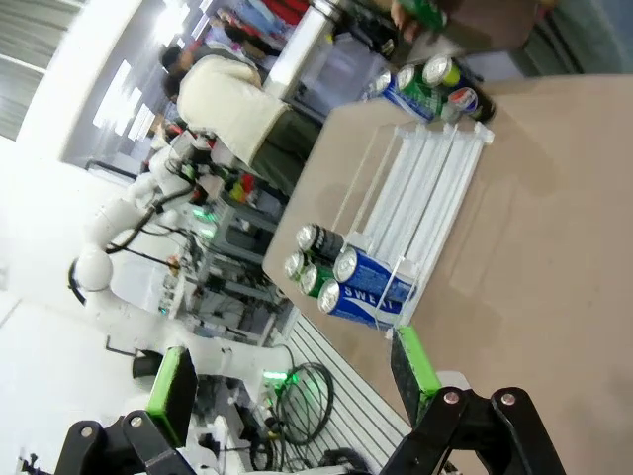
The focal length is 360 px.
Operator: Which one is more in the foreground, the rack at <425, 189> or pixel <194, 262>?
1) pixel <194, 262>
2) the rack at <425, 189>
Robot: 2
